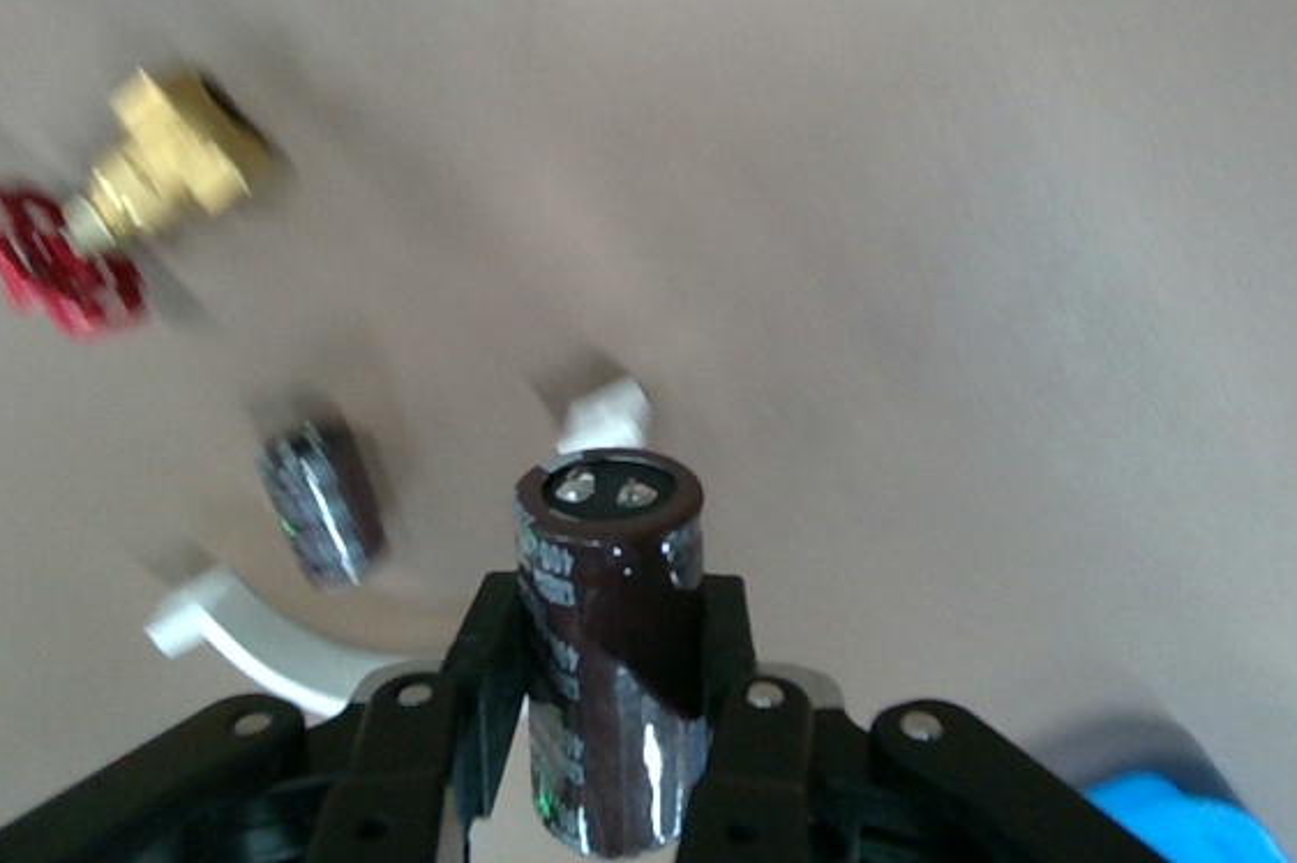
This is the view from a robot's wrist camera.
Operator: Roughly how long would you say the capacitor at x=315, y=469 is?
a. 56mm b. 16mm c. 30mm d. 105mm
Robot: a. 56mm
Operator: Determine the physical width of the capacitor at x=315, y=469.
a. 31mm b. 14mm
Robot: a. 31mm
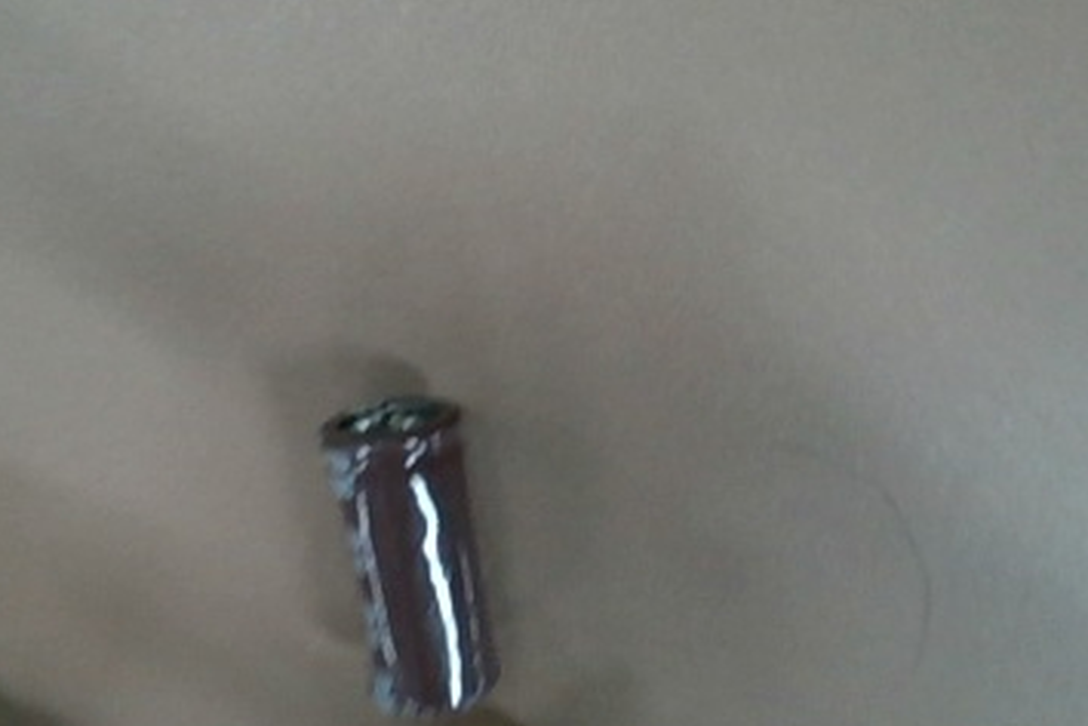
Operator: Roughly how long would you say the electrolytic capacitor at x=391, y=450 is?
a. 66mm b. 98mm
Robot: a. 66mm
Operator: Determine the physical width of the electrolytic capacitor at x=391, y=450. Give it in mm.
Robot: 25mm
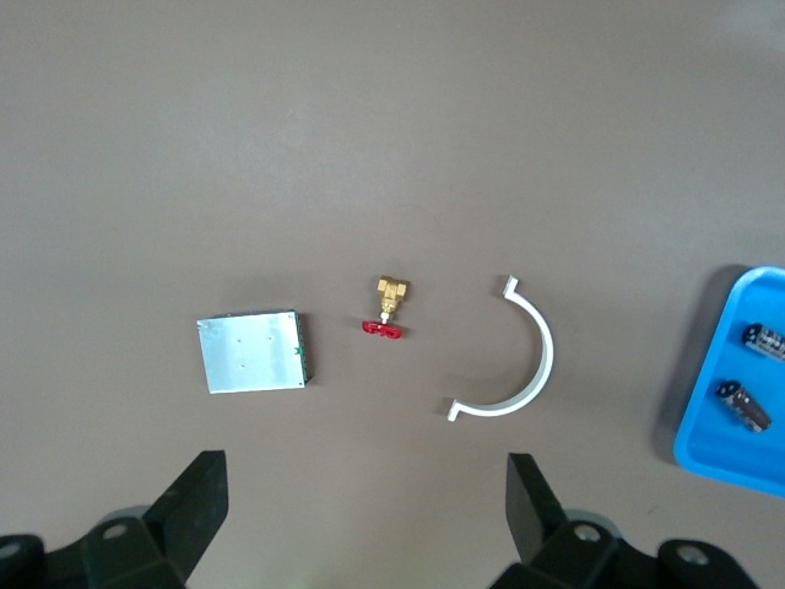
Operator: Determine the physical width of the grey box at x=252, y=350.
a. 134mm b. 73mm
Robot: a. 134mm
